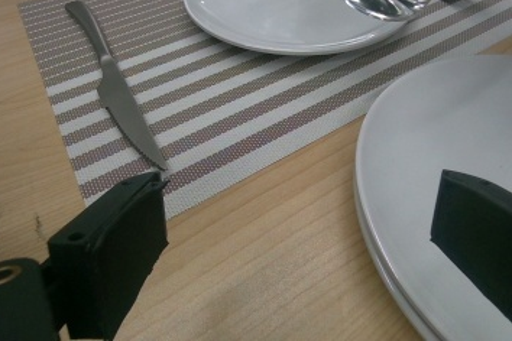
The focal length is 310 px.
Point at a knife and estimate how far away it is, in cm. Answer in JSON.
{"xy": [116, 97], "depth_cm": 21.4}
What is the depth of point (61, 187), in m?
0.177
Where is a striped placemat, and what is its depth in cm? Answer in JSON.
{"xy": [237, 104], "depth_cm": 21.3}
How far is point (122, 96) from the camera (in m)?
0.215
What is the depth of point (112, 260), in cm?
6.5
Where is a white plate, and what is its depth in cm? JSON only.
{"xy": [272, 23], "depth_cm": 26.5}
